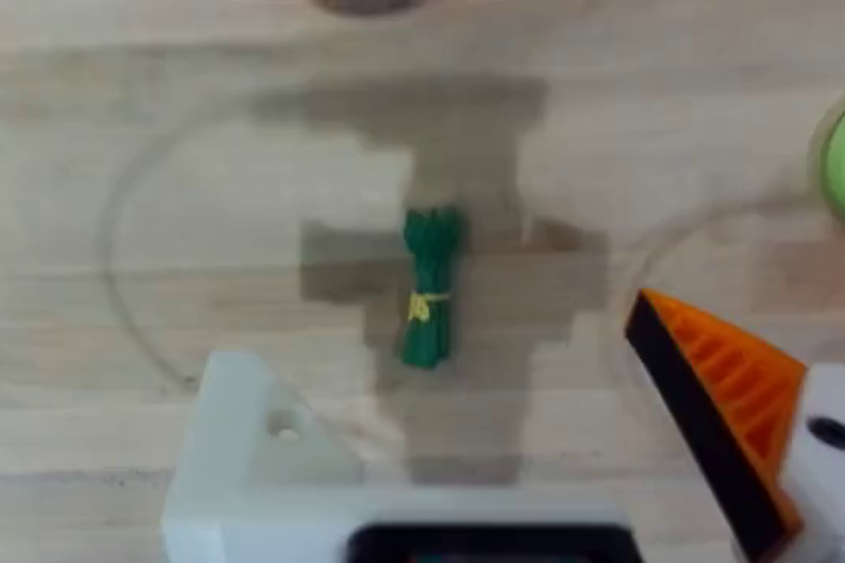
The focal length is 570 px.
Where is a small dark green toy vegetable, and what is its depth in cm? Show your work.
Position in the image: (431, 288)
Edge pixels: (430, 368), (434, 207)
Size in the image = sqrt((434 - 430)^2 + (368 - 207)^2) = 161 px
Actual size ≈ 9.6 cm
Depth = focal length * actual size / size in the image = 570 * 9.6 / 161 = 34.0 cm
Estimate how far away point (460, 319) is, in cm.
36.2
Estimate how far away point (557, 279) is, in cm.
35.5
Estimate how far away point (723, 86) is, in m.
0.334
